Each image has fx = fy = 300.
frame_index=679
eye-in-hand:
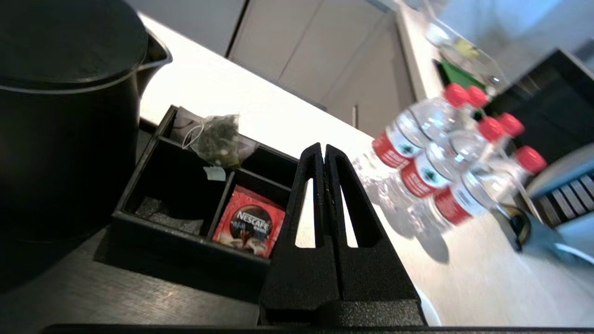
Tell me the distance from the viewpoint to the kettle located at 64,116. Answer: 179 millimeters.
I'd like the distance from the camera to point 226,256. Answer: 284 millimeters.
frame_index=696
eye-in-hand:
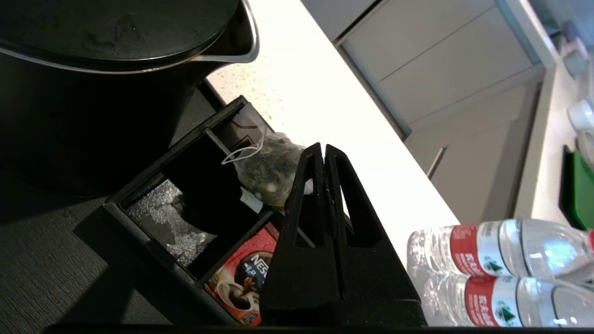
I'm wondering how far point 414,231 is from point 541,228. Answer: 157 millimeters.
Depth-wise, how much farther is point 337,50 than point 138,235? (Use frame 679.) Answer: 1595 millimeters.
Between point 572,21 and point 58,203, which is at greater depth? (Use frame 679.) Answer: Point 572,21.
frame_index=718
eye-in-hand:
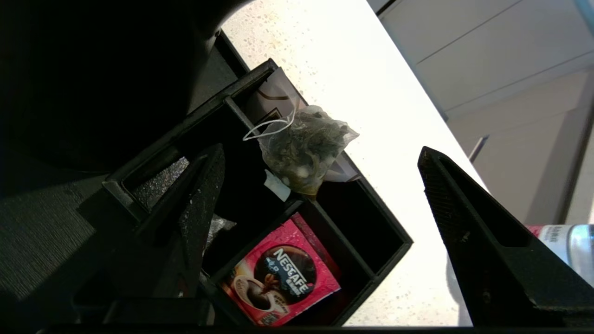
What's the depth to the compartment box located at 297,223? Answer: 223 millimeters.
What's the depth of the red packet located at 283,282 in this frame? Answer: 220 millimeters.
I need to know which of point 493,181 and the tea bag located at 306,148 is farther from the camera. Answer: Point 493,181.
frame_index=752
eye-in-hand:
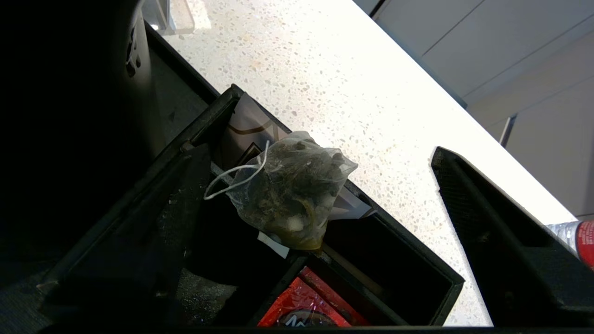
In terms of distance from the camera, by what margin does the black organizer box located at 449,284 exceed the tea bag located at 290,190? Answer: 40 millimeters.
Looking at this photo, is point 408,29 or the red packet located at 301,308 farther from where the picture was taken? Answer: Point 408,29.
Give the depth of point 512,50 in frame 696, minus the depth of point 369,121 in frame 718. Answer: 1050 millimeters.
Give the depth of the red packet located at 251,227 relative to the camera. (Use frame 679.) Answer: 328 millimeters.
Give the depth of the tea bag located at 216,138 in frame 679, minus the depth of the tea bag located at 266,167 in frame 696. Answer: 77 millimeters.
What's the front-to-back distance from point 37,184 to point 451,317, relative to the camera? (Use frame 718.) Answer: 160 millimeters.
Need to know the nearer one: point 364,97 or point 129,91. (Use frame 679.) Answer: Point 129,91.
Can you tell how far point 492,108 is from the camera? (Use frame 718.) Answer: 1516 millimeters.
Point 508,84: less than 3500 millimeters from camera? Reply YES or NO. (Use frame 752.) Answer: YES.
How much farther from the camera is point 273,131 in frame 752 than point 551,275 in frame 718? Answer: 83 millimeters.
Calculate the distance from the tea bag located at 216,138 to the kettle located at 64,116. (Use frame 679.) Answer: 126 millimeters.
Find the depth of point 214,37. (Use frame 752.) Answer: 277 millimeters.
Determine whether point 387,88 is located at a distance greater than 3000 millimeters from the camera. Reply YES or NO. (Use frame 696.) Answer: NO.
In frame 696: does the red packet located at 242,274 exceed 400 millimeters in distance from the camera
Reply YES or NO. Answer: NO.
